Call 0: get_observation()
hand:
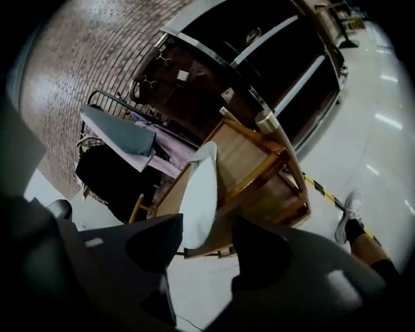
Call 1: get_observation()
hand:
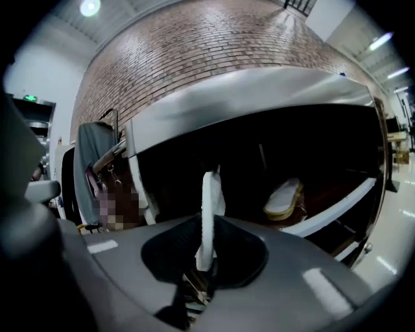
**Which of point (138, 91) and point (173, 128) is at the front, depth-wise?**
Point (138, 91) and point (173, 128) differ in depth, and the closer of them is point (173, 128).

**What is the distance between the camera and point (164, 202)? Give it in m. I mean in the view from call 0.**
From the look of it, point (164, 202) is 0.48 m from the camera.

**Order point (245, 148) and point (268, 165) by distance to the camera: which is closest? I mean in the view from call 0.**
Of point (245, 148) and point (268, 165), the shallower in depth is point (268, 165).

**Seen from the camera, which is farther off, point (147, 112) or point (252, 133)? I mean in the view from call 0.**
From the camera's viewpoint, the farther of point (147, 112) and point (252, 133) is point (147, 112).

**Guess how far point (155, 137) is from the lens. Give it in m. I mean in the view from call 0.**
In camera coordinates, point (155, 137) has a depth of 0.39 m.

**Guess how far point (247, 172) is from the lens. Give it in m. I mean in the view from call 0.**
The distance from the camera to point (247, 172) is 0.14 m.

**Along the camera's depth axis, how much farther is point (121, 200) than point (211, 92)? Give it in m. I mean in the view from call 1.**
Seen from the camera, point (121, 200) lies further off than point (211, 92) by about 0.10 m.

